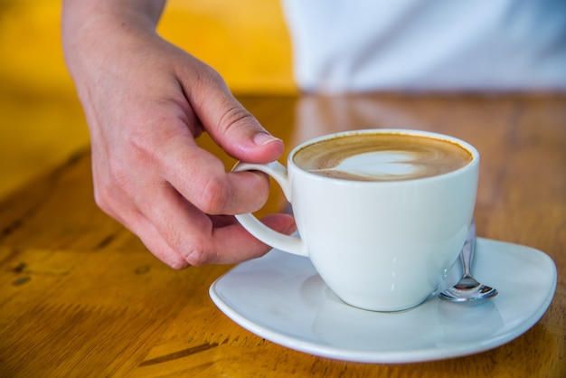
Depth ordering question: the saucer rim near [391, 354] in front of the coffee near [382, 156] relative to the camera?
yes
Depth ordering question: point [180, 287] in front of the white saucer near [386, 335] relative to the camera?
no
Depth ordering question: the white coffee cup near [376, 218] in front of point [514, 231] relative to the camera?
yes
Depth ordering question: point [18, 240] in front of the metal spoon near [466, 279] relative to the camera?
no
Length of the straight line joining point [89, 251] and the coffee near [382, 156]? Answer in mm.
193 mm
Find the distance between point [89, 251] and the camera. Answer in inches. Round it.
23 in
